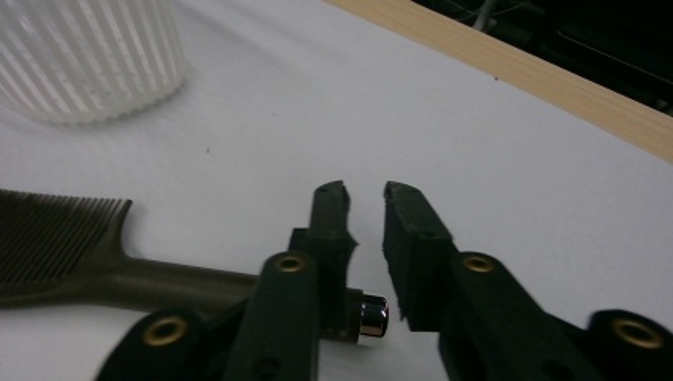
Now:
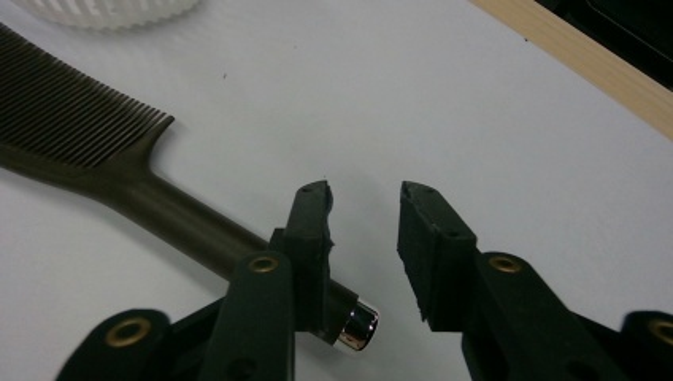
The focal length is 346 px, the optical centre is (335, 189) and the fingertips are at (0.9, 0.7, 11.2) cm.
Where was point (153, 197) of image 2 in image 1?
[140, 275]
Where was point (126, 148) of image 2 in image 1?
[95, 243]
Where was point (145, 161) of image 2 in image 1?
[118, 248]
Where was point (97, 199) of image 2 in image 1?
[82, 302]
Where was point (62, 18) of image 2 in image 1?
[54, 117]
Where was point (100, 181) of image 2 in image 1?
[80, 282]
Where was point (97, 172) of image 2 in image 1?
[74, 275]
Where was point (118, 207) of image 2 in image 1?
[106, 301]
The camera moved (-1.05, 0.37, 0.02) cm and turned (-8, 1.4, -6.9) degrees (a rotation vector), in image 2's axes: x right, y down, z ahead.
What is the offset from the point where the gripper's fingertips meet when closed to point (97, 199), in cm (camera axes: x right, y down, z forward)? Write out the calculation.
Match in image 1: (82, 302)
Lens distortion: small
With the camera's turn undone = (82, 302) rotated by (8, -1.4, 6.9) degrees = (68, 221)
Disparity in x = 68 - 97 = -29 px
Pixels from centre = 68 - 335 = -267 px
Depth = (focal length * move right - pixels from centre * move ahead) / disparity = (346 * (-1.05) - (-267) * 0.02) / (-29) = (-363.3 - (-5.34)) / (-29) = -357.96 / (-29) = 12.3 cm
Right of the camera = (x - centre x) * depth / focal length = (97 - 335) * 12.3 / 346 = -8.5 cm
Down from the camera = (y - centre y) * depth / focal length = (199 - 189) * 12.3 / 346 = 0.4 cm
Offset = (right, down, depth) - fingertips = (-8.5, 0.4, 12.3) - (0.9, 0.7, 11.2) = (-9.4, -0.3, 1.1) cm
If I closed now, would that point be between the fingertips? no
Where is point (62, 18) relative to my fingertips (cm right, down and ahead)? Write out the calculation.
Match in image 1: (54, 117)
Lens distortion: small
With the camera's turn undone = (54, 117) rotated by (8, -1.4, 6.9) degrees = (40, 26)
Disparity in x = 40 - 62 = -22 px
Pixels from centre = 40 - 335 = -295 px
Depth = (focal length * move right - pixels from centre * move ahead) / disparity = (346 * (-1.05) - (-295) * 0.02) / (-22) = (-363.3 - (-5.9)) / (-22) = -357.4 / (-22) = 16.2 cm
Right of the camera: about -12.9 cm
Down from the camera: about -8.1 cm
Offset = (right, down, depth) - fingertips = (-12.9, -8.1, 16.2) - (0.9, 0.7, 11.2) = (-13.8, -8.8, 5.0) cm
If I closed now, would that point be between the fingertips? no
